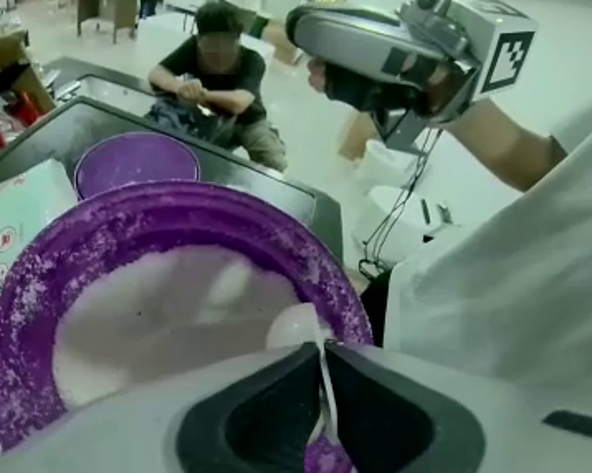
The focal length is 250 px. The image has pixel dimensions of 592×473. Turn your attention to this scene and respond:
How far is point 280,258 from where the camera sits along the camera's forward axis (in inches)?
6.55

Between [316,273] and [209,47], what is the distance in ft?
3.852

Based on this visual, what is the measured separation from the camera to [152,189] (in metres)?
0.125

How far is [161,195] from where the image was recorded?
130 millimetres

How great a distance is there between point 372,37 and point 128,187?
0.164 m

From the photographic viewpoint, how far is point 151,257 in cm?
16.0

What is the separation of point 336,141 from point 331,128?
29.5 centimetres

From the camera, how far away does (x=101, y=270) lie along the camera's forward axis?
0.135m

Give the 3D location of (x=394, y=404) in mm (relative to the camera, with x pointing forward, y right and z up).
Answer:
(62, 28, -49)

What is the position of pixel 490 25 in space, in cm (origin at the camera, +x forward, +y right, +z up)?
(10.4, 12.8, 13.9)

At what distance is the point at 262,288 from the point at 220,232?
5.0cm

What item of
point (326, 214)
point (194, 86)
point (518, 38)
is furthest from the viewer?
point (194, 86)

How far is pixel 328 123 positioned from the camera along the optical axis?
3.139 m

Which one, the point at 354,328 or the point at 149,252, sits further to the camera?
the point at 149,252

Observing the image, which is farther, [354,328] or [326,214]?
[326,214]

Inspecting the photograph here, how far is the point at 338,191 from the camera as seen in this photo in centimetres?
233.7

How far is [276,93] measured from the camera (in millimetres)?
3168
